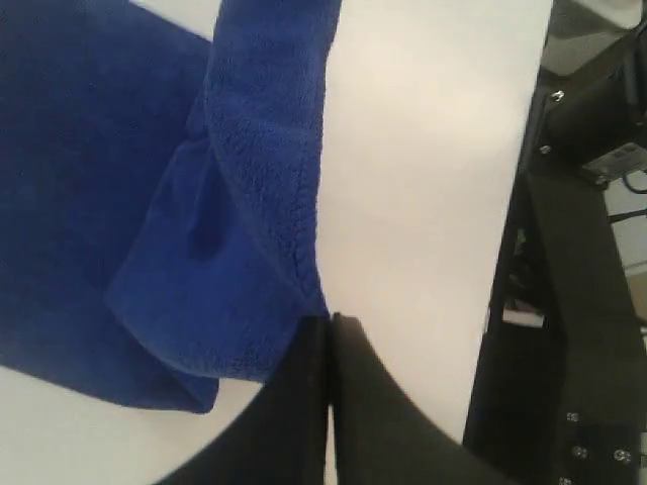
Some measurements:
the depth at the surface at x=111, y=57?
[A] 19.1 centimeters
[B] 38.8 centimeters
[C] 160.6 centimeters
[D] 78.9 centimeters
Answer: B
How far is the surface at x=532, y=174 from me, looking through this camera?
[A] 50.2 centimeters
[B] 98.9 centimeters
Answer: A
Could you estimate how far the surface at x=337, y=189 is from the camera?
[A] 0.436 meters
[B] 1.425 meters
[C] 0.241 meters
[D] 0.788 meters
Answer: A
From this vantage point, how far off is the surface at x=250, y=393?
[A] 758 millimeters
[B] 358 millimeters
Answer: B
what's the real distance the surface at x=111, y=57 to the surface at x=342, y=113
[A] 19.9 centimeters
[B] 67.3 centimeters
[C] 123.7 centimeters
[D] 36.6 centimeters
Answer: A
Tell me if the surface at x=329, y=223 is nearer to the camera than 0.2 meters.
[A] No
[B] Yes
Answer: A
